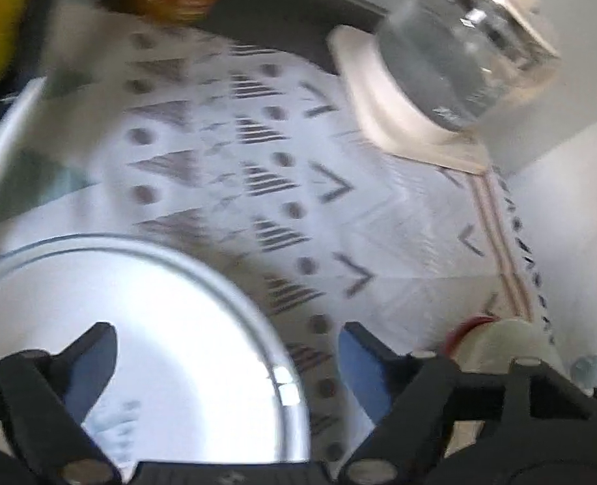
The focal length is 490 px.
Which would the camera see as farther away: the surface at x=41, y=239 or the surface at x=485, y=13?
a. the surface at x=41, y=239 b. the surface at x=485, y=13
b. the surface at x=485, y=13
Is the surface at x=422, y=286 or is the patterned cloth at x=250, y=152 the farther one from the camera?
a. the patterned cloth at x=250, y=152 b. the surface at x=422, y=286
b. the surface at x=422, y=286
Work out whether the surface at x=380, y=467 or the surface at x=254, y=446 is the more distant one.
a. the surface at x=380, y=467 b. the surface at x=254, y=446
b. the surface at x=254, y=446
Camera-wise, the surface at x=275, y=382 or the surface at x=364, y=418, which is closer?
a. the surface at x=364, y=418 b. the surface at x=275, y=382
b. the surface at x=275, y=382
